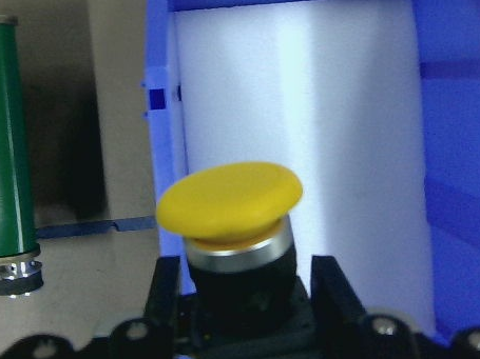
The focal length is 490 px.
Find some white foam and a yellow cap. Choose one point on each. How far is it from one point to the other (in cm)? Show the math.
White foam: pixel (307, 87), depth ≈ 35.5 cm
Yellow cap: pixel (230, 203), depth ≈ 12.9 cm
Offset in the image plane ≈ 7.7 cm
Depth offset = 35.5 − 12.9 = 22.6 cm
Straight-line distance = √(offset in the image plane² + depth offset²) = √(7.7² + 22.6²) = 23.9 cm
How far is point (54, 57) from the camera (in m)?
0.38
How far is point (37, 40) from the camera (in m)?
0.38
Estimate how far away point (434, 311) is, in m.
0.36
